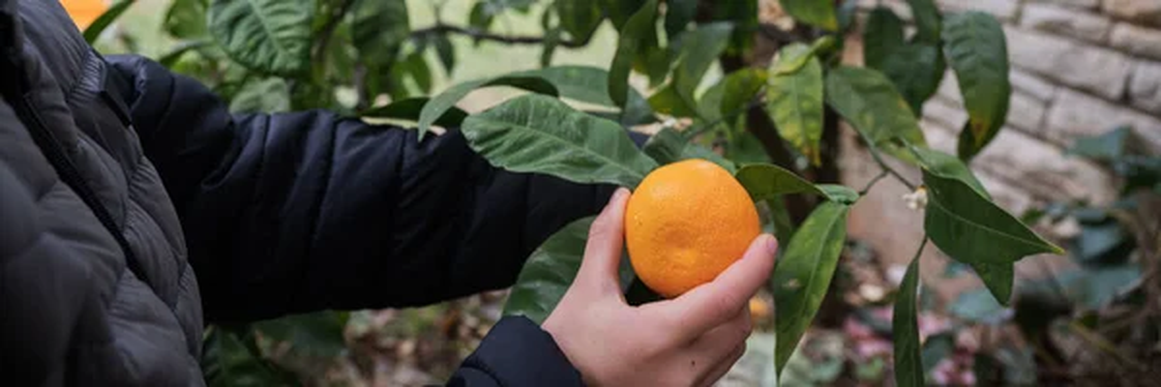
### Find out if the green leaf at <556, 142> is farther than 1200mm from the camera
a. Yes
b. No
b.

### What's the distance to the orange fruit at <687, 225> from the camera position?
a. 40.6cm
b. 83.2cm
b.

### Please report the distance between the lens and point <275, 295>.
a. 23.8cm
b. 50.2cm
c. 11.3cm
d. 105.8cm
d.

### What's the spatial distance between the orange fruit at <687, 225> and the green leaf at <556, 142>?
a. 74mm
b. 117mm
b.

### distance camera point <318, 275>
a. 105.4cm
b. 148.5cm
a.

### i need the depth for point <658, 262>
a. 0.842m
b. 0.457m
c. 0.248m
a.

